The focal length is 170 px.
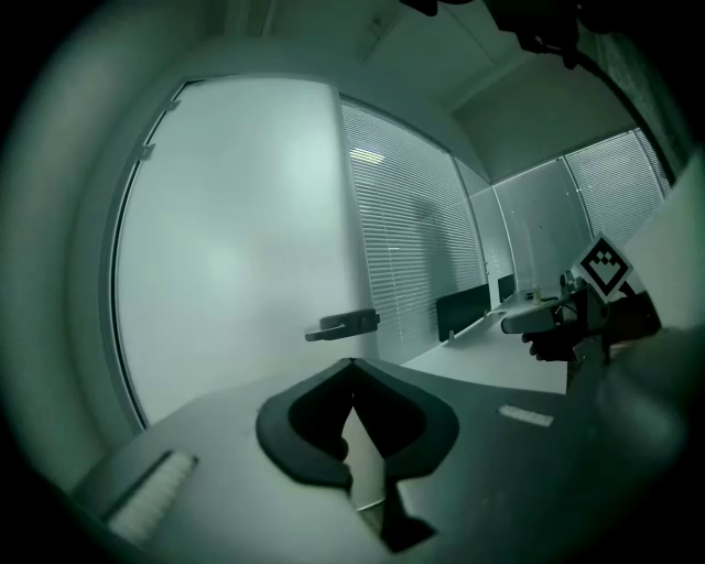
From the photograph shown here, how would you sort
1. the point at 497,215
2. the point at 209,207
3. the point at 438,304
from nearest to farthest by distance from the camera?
the point at 209,207, the point at 438,304, the point at 497,215

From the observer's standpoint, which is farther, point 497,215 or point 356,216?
point 497,215

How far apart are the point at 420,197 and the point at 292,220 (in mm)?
744

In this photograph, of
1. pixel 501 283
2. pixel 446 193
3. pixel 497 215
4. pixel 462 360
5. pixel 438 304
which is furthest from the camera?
pixel 497 215

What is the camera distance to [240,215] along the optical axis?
454 millimetres

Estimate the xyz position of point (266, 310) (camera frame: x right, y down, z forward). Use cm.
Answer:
(-26.9, 9.7, 46.8)

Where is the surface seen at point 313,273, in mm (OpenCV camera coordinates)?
(-137, -16, 551)

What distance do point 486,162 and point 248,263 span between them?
9.253ft

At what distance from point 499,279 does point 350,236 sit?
155.8cm

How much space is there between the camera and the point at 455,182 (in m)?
1.15

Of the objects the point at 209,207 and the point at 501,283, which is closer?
the point at 209,207

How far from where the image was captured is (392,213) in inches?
29.72

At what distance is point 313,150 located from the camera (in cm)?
59.3

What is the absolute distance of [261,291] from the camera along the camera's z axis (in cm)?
46.8

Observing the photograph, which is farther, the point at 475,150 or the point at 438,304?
the point at 475,150

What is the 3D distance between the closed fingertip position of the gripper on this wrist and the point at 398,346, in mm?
647

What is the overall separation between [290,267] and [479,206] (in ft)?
5.72

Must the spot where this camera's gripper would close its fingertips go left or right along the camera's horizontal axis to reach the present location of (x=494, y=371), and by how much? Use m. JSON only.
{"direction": "right", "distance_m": 0.476}

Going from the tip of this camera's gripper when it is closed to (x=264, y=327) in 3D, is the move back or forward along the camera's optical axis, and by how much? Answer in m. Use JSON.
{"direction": "forward", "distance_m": 0.350}

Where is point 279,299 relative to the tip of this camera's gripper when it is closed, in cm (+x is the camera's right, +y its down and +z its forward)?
(-24.2, 1.1, 38.1)

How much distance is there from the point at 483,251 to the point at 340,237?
124.8 centimetres

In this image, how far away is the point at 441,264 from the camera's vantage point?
890 millimetres

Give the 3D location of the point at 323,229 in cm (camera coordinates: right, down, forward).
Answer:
(-11.2, -17.8, 58.4)

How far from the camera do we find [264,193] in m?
0.49

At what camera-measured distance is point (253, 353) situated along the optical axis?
17.08 inches

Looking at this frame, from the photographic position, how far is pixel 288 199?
1.744ft

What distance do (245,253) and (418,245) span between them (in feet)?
2.50
